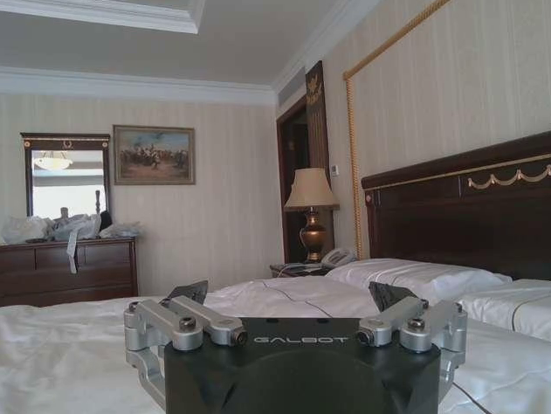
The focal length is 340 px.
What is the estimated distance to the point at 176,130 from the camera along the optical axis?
3.676 metres

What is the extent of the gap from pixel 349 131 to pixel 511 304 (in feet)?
5.957

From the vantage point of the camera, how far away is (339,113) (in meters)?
2.708

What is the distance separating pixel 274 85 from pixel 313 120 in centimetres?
115.0

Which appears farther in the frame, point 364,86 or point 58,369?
point 364,86

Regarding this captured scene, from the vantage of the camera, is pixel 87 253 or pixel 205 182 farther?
pixel 205 182

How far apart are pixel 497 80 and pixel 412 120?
52.0 centimetres

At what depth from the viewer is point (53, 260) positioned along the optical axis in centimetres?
279.8

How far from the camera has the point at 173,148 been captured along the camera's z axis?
3649 millimetres

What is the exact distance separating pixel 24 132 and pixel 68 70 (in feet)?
2.384

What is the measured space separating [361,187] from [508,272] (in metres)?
1.080

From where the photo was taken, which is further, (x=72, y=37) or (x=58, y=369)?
(x=72, y=37)

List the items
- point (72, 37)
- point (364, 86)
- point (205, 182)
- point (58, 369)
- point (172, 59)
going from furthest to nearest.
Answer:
point (205, 182), point (172, 59), point (72, 37), point (364, 86), point (58, 369)

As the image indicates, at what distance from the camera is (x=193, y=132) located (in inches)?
147.00

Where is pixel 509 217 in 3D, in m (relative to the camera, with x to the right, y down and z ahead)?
(0.945, 0.044, 1.376)

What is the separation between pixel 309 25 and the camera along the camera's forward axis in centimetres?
284.0

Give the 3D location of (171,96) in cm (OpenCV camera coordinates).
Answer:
(-112.7, -120.0, 369.3)

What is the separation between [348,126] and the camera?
2578 mm

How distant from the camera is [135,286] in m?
2.997

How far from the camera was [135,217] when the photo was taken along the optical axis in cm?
349.4

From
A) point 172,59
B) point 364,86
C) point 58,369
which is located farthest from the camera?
point 172,59

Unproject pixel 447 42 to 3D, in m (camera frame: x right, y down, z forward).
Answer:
(0.855, -0.819, 1.696)

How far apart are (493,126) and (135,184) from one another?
313.7 centimetres
